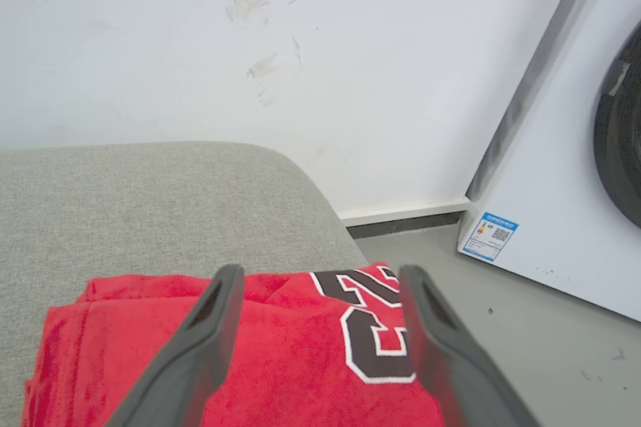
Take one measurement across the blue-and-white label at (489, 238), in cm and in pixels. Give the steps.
Real size ≈ 9.7 cm
Edge pixels: (478, 256), (502, 218)
Apparent size = √((502 − 478)² + (256 − 218)²) = 45 px
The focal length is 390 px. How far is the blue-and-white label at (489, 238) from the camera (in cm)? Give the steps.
Depth = focal length × real size / apparent size = 390 × 9.7 / 45 = 84.1 cm
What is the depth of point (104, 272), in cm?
25.3
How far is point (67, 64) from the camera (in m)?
0.471
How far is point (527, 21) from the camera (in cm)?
66.4
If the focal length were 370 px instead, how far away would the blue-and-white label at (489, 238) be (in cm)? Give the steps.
Depth = focal length × real size / apparent size = 370 × 9.7 / 45 = 79.8 cm
